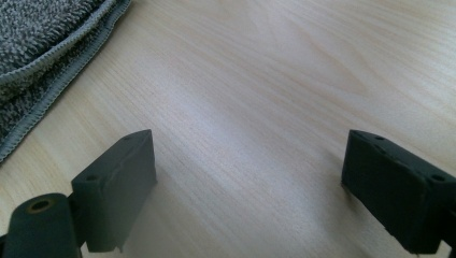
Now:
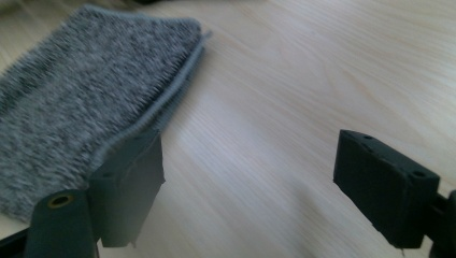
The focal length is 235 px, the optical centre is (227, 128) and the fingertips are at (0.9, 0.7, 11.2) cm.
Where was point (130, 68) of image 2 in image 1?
[29, 10]
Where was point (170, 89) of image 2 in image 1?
[78, 33]
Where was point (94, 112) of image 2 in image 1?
out of view
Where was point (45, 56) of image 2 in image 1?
out of view
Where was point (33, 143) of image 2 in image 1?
out of view
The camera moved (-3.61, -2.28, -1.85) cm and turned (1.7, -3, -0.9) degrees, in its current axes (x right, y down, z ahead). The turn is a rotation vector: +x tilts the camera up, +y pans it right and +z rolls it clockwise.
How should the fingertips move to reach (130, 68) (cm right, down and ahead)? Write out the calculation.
Same point in image 1: (29, 10)
Lens distortion: small
Corrected for the turn = (29, 10) rotated by (-1.7, 3, 0.9) degrees = (53, 20)
Disparity in x = 53 - 130 = -77 px
Pixels from centre = 53 - 227 = -174 px
Depth = (focal length · move right - pixels from centre · move ahead) / disparity = (235 · (-3.61) - (-174) · (-1.85)) / (-77) = (-848.35 - 321.9) / (-77) = -1170.25 / (-77) = 15.2 cm
Right of the camera = (x - centre x) · depth / focal length = (130 - 227) · 15.2 / 235 = -6.3 cm
Down from the camera = (y - centre y) · depth / focal length = (68 - 128) · 15.2 / 235 = -3.9 cm
Offset = (right, down, depth) - fingertips = (-6.3, -3.9, 15.2) - (0.9, 0.7, 11.2) = (-7.2, -4.6, 4.0) cm
Between the fingers? no
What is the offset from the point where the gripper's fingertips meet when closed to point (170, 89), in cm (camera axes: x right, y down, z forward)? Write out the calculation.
Same point in image 1: (78, 33)
Lens distortion: small
Corrected for the turn = (78, 33) rotated by (-1.7, 3, 0.9) degrees = (98, 42)
Disparity in x = 98 - 170 = -72 px
Pixels from centre = 98 - 227 = -129 px
Depth = (focal length · move right - pixels from centre · move ahead) / disparity = (235 · (-3.61) - (-129) · (-1.85)) / (-72) = (-848.35 - 238.65) / (-72) = -1087 / (-72) = 15.1 cm
Right of the camera = (x - centre x) · depth / focal length = (170 - 227) · 15.1 / 235 = -3.7 cm
Down from the camera = (y - centre y) · depth / focal length = (89 - 128) · 15.1 / 235 = -2.5 cm
Offset = (right, down, depth) - fingertips = (-3.7, -2.5, 15.1) - (0.9, 0.7, 11.2) = (-4.6, -3.2, 3.9) cm
Between the fingers? no
